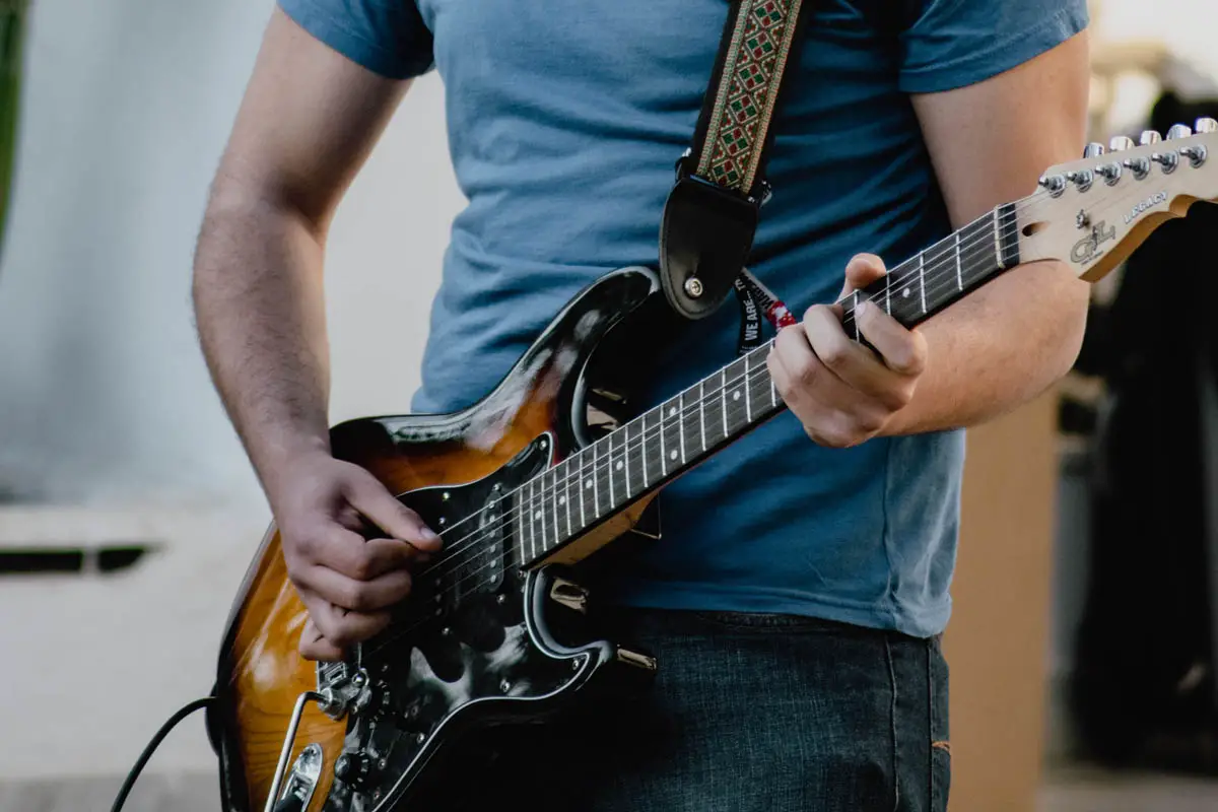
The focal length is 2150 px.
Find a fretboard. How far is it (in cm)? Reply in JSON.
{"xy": [737, 396], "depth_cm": 152.2}
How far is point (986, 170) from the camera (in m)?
1.641
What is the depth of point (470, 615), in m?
1.729
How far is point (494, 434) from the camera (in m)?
1.764
